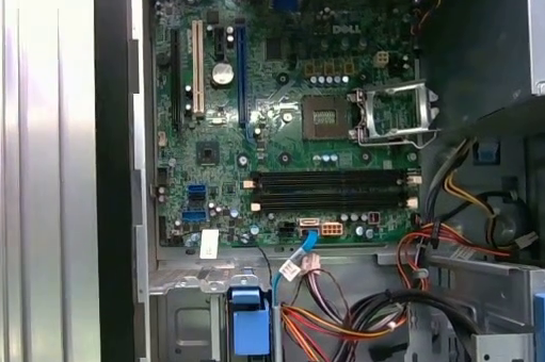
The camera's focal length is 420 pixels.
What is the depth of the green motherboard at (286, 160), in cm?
39.5
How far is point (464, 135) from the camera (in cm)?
36.6
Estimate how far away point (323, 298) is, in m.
0.371
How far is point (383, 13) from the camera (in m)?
0.393
